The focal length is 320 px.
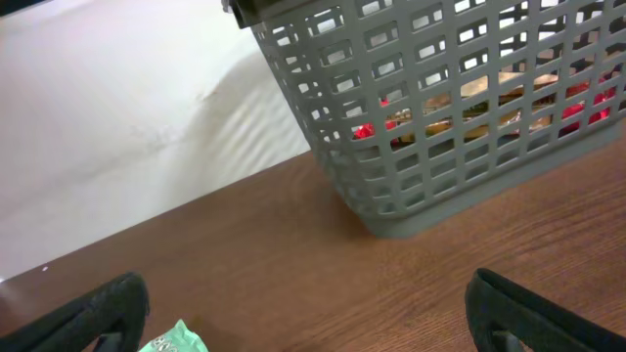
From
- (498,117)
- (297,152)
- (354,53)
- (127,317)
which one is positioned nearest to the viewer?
(127,317)

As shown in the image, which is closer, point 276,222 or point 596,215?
point 596,215

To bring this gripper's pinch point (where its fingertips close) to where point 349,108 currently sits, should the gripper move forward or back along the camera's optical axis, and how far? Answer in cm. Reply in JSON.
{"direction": "forward", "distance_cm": 15.5}

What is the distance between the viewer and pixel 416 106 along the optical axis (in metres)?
0.256

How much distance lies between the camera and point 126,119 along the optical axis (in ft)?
1.764

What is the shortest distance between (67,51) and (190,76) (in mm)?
180

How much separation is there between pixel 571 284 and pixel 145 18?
2.040 ft

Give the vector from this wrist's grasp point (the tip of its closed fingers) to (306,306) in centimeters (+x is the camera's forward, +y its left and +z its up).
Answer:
(21.8, 0.6, -9.5)

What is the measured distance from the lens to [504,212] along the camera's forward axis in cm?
33.0

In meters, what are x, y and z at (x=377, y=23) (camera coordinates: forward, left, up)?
(0.218, -0.043, 0.106)

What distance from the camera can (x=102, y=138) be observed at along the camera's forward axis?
540mm

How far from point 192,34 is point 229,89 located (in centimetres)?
10.2

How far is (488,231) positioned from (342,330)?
174 millimetres

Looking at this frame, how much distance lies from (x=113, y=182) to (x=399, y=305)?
53.7 cm

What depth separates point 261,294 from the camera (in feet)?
1.139

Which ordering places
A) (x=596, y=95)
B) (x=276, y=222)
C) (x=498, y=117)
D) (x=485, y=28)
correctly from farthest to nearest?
(x=276, y=222) > (x=596, y=95) > (x=498, y=117) > (x=485, y=28)

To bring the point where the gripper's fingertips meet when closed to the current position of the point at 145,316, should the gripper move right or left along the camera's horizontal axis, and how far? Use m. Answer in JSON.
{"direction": "left", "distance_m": 0.050}

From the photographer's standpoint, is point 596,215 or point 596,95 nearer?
point 596,215

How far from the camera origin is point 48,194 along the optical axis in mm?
555

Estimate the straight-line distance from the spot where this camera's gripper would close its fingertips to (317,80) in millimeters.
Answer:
183

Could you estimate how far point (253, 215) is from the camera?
49.5 centimetres

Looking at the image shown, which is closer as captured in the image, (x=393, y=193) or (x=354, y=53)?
(x=354, y=53)

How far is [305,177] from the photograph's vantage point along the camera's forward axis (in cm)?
54.4

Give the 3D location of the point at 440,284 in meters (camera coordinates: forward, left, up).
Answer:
(0.284, -0.114, -0.096)

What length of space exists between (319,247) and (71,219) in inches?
19.53

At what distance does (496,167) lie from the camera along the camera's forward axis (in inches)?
12.68

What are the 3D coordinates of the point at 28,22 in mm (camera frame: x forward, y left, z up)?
(463, 420, 228)
